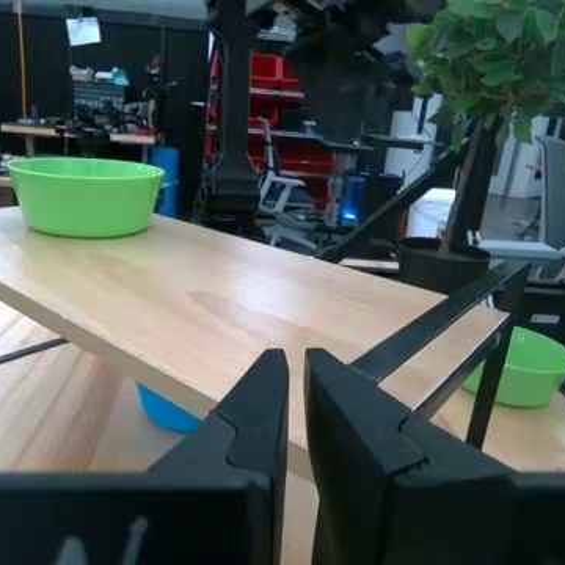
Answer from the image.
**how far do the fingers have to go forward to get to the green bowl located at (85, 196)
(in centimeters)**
approximately 26.6 cm

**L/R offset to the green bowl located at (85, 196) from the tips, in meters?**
0.130 m left

